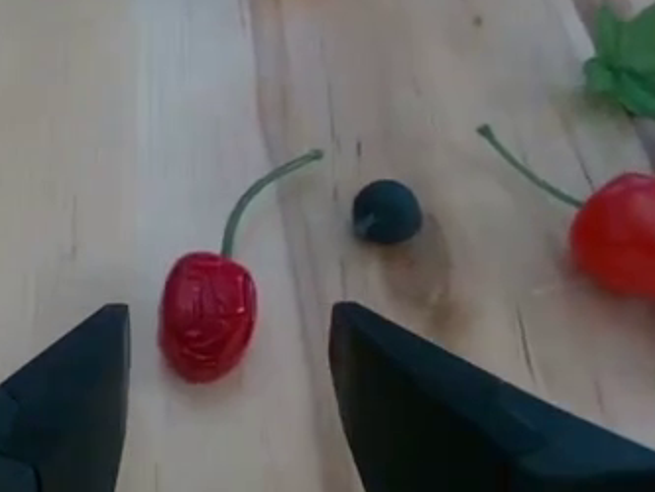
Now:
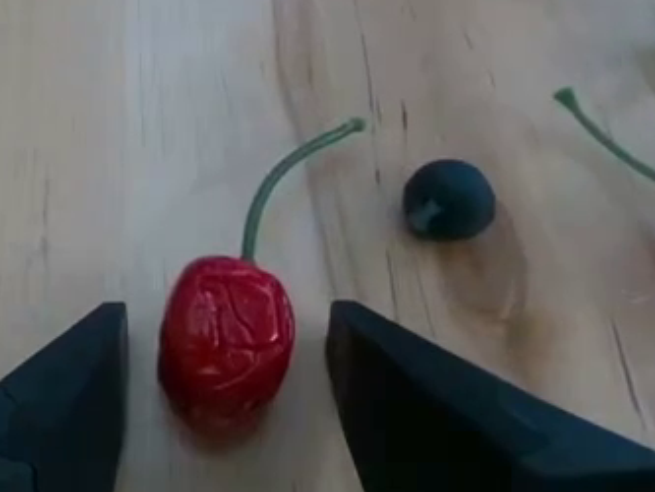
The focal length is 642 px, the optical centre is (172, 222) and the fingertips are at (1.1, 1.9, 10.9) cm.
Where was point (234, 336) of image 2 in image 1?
[212, 309]
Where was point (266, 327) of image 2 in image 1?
[236, 302]
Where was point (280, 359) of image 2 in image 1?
[247, 324]
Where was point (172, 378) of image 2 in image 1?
[166, 342]
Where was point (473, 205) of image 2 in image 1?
[402, 217]
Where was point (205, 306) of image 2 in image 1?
[190, 287]
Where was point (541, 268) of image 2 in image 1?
[462, 265]
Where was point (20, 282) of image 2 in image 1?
[55, 277]
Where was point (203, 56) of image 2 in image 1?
[199, 99]
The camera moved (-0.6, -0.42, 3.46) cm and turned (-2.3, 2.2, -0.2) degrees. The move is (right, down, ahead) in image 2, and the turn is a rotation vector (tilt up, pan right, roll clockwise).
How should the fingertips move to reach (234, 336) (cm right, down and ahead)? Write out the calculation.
Same point in image 1: (212, 309)
Lens distortion: small
Corrected for the turn = (212, 309) rotated by (2.3, -2.2, 0.2) degrees = (187, 283)
Shift in y = 283 - 336 = -53 px
Pixels from centre = 283 - 222 = 61 px
Depth = (focal length * move down - pixels from centre * move ahead) / shift = (642 * (-0.42) - 61 * 3.46) / (-53) = (-269.64 - 211.06) / (-53) = -480.7 / (-53) = 9.1 cm
Right of the camera = (x - centre x) * depth / focal length = (234 - 172) * 9.1 / 642 = 0.9 cm
Down from the camera = (y - centre y) * depth / focal length = (336 - 222) * 9.1 / 642 = 1.6 cm
Offset = (right, down, depth) - fingertips = (0.9, 1.6, 9.1) - (1.1, 1.9, 10.9) = (-0.2, -0.3, -1.8) cm
If I closed now, would that point be between the fingertips? yes
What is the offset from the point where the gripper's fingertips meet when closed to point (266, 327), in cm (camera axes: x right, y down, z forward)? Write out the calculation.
Same point in image 1: (236, 302)
Lens distortion: small
Corrected for the turn = (236, 302) rotated by (2.3, -2.2, 0.2) degrees = (211, 276)
Shift in x = 211 - 266 = -55 px
Pixels from centre = 211 - 172 = 39 px
Depth = (focal length * move right - pixels from centre * move ahead) / shift = (642 * (-0.6) - 39 * 3.46) / (-55) = (-385.2 - 134.94) / (-55) = -520.14 / (-55) = 9.5 cm
Right of the camera = (x - centre x) * depth / focal length = (266 - 172) * 9.5 / 642 = 1.4 cm
Down from the camera = (y - centre y) * depth / focal length = (327 - 222) * 9.5 / 642 = 1.6 cm
Offset = (right, down, depth) - fingertips = (1.4, 1.6, 9.5) - (1.1, 1.9, 10.9) = (0.3, -0.3, -1.4) cm
If I closed now, would that point be between the fingertips? yes
